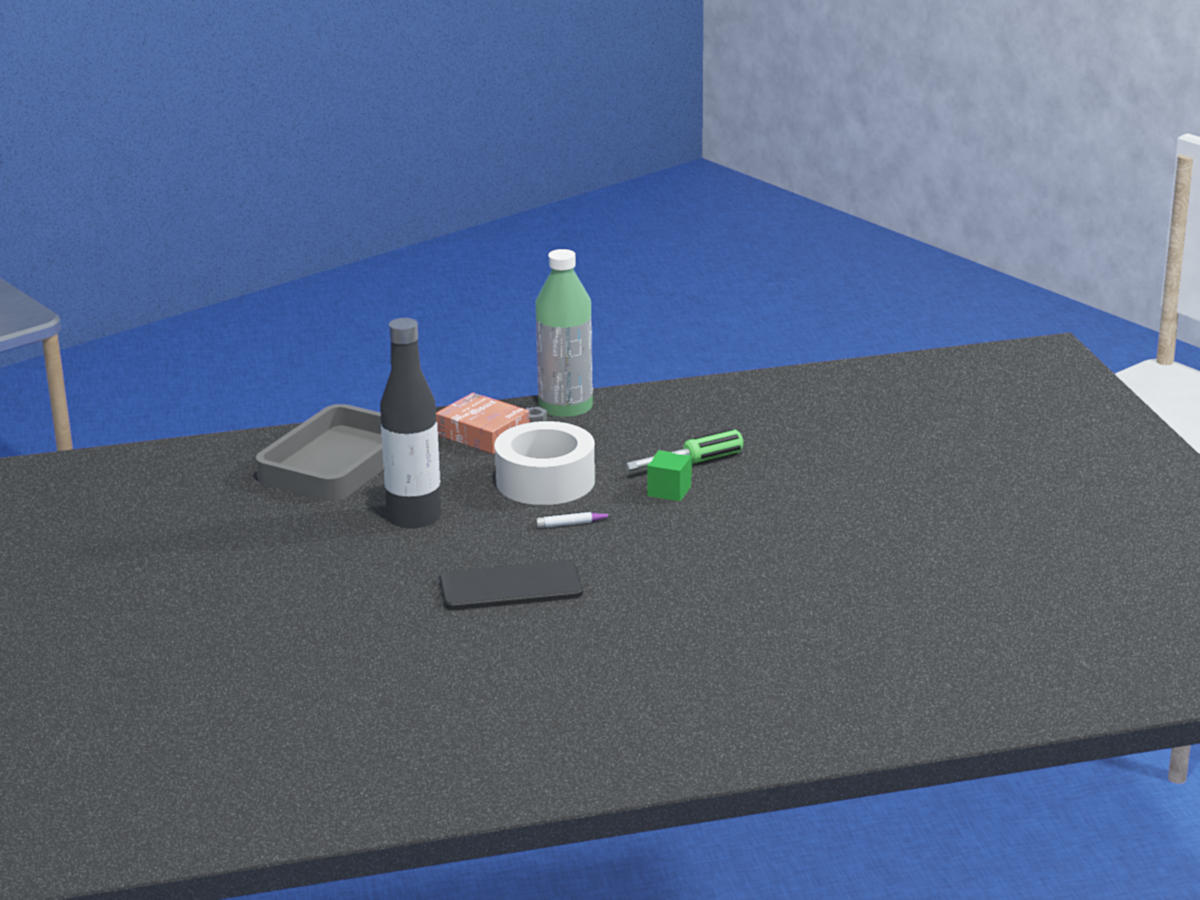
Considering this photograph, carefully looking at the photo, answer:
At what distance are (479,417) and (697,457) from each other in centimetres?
26.4

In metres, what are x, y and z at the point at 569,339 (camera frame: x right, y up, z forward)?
(-0.036, 0.130, 2.698)

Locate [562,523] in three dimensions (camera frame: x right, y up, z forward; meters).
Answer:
(-0.041, -0.080, 2.495)

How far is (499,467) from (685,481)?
0.684 ft

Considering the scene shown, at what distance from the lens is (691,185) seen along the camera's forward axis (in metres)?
5.89

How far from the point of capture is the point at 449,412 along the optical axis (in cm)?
269.0

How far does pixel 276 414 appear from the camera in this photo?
4.72m

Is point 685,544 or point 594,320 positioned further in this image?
point 594,320

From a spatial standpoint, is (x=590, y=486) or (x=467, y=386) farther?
(x=467, y=386)

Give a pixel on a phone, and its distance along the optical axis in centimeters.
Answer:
[510,585], 237.0 centimeters

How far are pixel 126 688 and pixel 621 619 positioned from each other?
1.626ft

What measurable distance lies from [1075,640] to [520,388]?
2642 mm

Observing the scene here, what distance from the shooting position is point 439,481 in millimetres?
2505

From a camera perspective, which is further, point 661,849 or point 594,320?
point 594,320

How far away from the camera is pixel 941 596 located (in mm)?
2354

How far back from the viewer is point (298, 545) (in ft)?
8.10

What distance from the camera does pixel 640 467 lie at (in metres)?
2.59

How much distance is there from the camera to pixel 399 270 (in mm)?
5410

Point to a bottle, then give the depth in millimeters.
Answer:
(563, 340), 2698 millimeters
